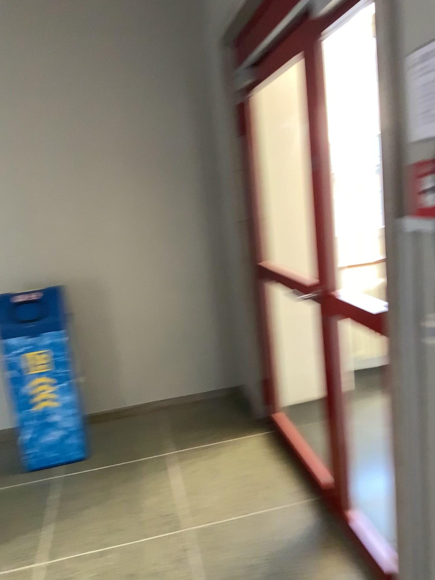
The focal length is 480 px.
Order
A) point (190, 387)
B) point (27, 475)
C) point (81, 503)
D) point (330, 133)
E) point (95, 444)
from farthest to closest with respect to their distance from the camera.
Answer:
point (190, 387) → point (95, 444) → point (27, 475) → point (81, 503) → point (330, 133)

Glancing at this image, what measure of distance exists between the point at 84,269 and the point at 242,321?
1209mm

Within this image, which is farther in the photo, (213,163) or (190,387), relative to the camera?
(190,387)

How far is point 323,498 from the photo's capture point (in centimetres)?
236

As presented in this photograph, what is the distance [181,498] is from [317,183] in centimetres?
172

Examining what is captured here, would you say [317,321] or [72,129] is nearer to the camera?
[72,129]

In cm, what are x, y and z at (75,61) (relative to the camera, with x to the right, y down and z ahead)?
(-92, -146, 311)

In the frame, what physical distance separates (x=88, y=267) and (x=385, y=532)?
2.40 meters

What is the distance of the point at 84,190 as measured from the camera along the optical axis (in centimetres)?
327

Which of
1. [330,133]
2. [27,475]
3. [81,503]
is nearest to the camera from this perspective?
[330,133]

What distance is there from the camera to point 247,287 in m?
3.30

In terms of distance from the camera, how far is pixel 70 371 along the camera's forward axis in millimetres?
2930

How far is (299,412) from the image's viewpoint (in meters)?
3.32

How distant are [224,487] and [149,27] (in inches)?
113

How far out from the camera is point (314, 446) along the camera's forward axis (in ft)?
9.34

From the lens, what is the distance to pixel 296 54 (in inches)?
81.0

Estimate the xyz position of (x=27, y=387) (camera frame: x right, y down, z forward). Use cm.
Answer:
(-114, 59, 288)

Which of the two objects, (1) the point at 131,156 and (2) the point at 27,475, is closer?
(2) the point at 27,475

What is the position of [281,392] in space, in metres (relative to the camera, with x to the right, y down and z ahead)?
(0.42, 0.69, 3.24)

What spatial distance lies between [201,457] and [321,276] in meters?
1.45

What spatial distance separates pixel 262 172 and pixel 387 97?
1901mm

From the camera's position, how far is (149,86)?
3.23 metres

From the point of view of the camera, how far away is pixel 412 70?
1.17 metres
